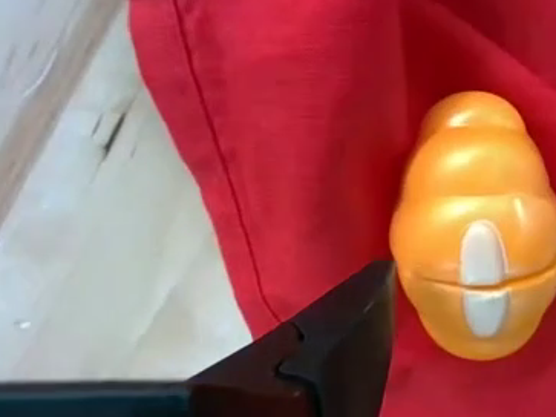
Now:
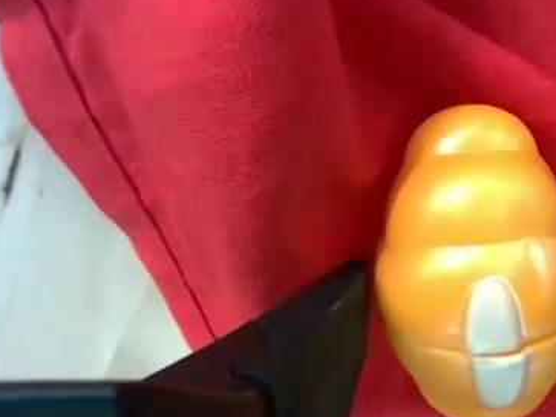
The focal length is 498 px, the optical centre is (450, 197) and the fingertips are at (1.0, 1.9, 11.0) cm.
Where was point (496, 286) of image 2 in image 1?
[485, 229]
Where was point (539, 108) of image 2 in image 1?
[541, 111]
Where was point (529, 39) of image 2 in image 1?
[536, 58]
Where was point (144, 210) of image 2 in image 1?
[221, 163]
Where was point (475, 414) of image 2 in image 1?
[465, 345]
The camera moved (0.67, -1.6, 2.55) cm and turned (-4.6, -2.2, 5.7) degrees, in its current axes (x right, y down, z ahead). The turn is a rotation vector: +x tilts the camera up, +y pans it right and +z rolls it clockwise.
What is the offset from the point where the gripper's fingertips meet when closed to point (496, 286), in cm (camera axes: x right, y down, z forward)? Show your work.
Match in image 1: (485, 229)
Lens distortion: small
Corrected for the turn = (485, 229) rotated by (4.6, 2.2, -5.7) degrees = (505, 184)
Disparity in y = 184 - 286 = -102 px
Pixels from centre = 184 - 197 = -13 px
Depth = (focal length * move down - pixels from centre * move ahead) / disparity = (498 * (-1.6) - (-13) * 2.55) / (-102) = (-796.8 - (-33.15)) / (-102) = -763.65 / (-102) = 7.5 cm
Right of the camera = (x - centre x) * depth / focal length = (496 - 450) * 7.5 / 498 = 0.7 cm
Down from the camera = (y - centre y) * depth / focal length = (286 - 197) * 7.5 / 498 = 1.3 cm
Offset = (right, down, depth) - fingertips = (0.7, 1.3, 7.5) - (1.0, 1.9, 11.0) = (-0.3, -0.6, -3.5) cm
Is that point where the fingertips would close? maybe
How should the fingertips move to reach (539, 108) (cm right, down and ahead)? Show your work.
Match in image 1: (541, 111)
Lens distortion: small
Corrected for the turn = (541, 111) rotated by (4.6, 2.2, -5.7) degrees = (551, 59)
Disparity in y = 59 - 108 = -49 px
Pixels from centre = 59 - 197 = -138 px
Depth = (focal length * move down - pixels from centre * move ahead) / disparity = (498 * (-1.6) - (-138) * 2.55) / (-49) = (-796.8 - (-351.9)) / (-49) = -444.9 / (-49) = 9.1 cm
Right of the camera = (x - centre x) * depth / focal length = (539 - 450) * 9.1 / 498 = 1.6 cm
Down from the camera = (y - centre y) * depth / focal length = (108 - 197) * 9.1 / 498 = -1.6 cm
Offset = (right, down, depth) - fingertips = (1.6, -1.6, 9.1) - (1.0, 1.9, 11.0) = (0.6, -3.5, -1.9) cm
Is that point where the fingertips would close? no
